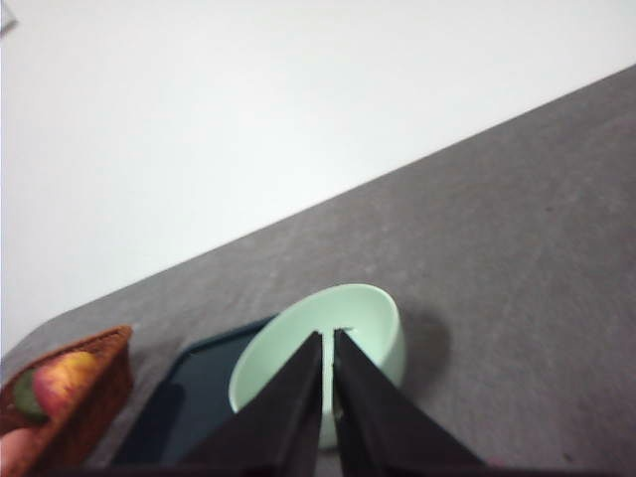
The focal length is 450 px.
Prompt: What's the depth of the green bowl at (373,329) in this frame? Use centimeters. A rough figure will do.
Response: 35 cm.

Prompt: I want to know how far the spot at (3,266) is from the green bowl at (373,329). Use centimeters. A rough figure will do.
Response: 90 cm.

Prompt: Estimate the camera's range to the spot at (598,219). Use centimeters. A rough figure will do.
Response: 38 cm.

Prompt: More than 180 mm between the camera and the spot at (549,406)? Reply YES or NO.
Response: YES.

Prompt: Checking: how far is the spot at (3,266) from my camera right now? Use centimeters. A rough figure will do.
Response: 92 cm.

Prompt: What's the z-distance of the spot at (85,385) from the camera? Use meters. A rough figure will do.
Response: 0.44 m.

